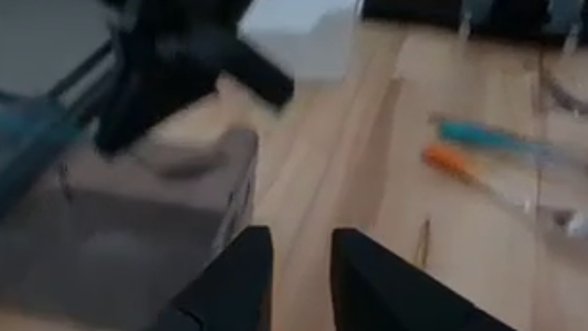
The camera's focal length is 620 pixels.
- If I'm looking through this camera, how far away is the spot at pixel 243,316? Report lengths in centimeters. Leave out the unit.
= 7.2
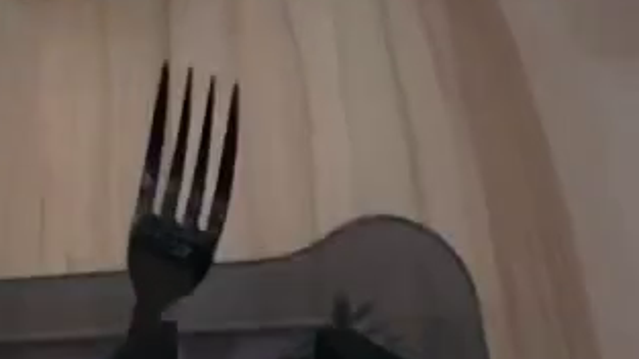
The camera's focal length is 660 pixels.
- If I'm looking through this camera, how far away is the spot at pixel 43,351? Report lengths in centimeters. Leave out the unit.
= 22.3
